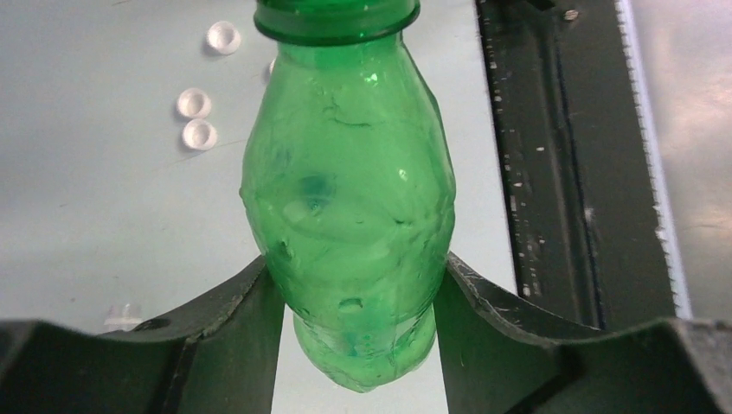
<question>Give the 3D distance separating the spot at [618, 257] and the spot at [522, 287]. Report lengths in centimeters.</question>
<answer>8.4 cm</answer>
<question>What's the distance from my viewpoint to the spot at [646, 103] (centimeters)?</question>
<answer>32.7 cm</answer>
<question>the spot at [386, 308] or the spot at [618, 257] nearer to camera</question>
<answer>the spot at [386, 308]</answer>
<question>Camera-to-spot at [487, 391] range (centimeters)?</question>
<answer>8.0 cm</answer>
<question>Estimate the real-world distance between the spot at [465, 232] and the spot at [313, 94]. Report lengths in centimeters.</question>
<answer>28.8 cm</answer>
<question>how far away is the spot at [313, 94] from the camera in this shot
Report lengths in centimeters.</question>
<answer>7.7 cm</answer>
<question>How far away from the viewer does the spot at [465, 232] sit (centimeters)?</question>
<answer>34.2 cm</answer>
